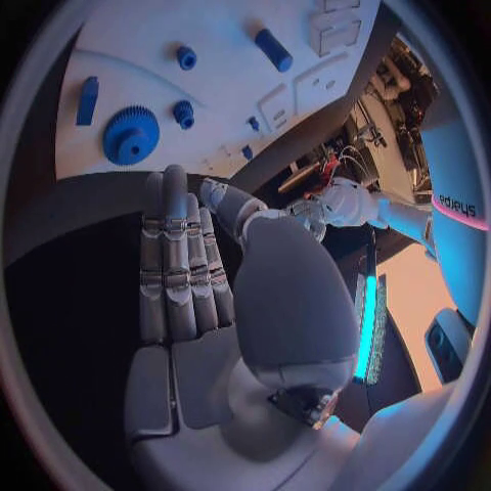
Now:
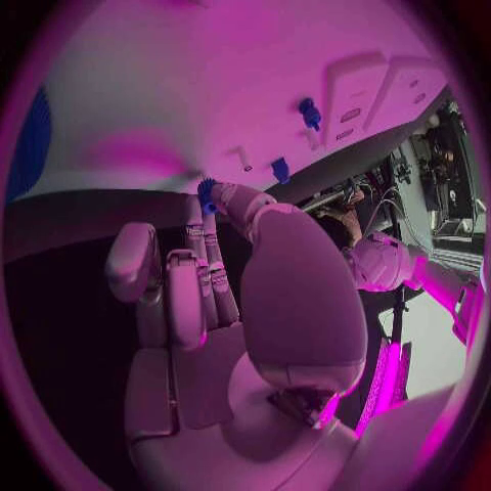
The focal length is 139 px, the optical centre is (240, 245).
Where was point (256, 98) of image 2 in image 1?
[228, 126]
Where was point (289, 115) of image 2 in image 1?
[244, 126]
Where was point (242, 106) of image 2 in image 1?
[222, 130]
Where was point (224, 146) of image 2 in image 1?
[215, 147]
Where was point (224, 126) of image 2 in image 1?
[215, 139]
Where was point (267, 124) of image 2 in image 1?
[234, 133]
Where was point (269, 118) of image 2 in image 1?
[235, 130]
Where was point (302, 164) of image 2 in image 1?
[262, 146]
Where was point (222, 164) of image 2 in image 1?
[214, 155]
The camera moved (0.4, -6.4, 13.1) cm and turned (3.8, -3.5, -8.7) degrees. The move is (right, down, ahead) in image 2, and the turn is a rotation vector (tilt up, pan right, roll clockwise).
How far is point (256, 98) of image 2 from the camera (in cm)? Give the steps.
In image 1: (228, 126)
Lens distortion: too large to triangulate
Depth by eye ≈ 7.2 cm
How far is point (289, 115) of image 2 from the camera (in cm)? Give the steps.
In image 1: (244, 126)
Lens distortion: too large to triangulate
Depth by eye ≈ 9.3 cm
